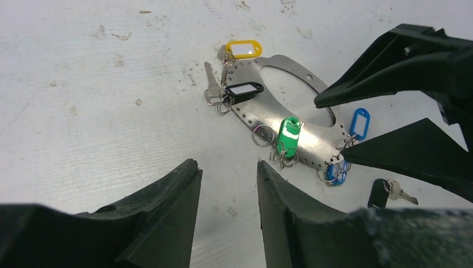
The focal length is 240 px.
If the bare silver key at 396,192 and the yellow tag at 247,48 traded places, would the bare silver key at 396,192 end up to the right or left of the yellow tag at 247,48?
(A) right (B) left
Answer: (B)
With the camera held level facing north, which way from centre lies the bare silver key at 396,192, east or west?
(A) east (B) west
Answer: (A)
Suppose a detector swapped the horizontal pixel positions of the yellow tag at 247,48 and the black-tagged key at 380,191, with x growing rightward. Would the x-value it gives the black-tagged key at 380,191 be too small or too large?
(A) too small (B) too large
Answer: (A)
